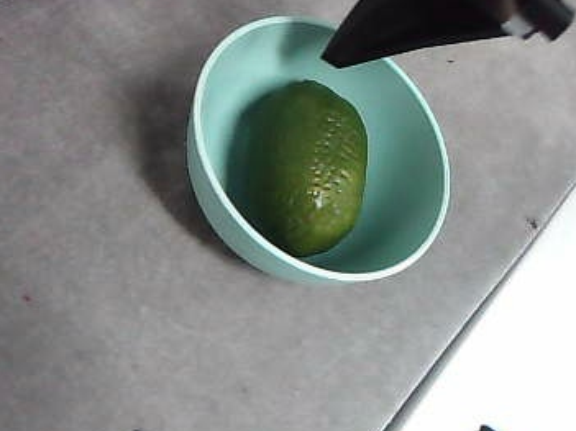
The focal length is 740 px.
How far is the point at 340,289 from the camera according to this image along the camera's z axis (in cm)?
35.7

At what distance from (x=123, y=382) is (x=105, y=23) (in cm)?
16.6

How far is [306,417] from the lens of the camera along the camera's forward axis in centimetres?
32.4

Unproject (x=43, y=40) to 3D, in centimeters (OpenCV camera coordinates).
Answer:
(-10.6, -7.6, 33.6)

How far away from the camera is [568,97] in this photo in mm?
486

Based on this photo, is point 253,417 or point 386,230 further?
point 386,230

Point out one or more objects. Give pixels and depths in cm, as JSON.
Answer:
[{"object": "avocado", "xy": [307, 167], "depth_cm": 31.6}]

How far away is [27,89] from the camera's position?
325 mm

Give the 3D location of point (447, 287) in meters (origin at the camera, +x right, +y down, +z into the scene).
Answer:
(0.083, 0.038, 0.386)

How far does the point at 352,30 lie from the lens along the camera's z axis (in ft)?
1.02

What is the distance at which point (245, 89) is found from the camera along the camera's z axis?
13.69 inches

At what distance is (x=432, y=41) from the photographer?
0.30m

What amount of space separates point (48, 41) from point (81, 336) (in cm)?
13.3

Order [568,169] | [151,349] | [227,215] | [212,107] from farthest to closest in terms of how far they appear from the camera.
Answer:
[568,169]
[212,107]
[151,349]
[227,215]

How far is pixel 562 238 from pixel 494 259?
2.30 inches

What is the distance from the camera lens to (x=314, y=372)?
1.097 ft

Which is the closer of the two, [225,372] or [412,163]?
[225,372]

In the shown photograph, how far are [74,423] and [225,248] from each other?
10.1 centimetres
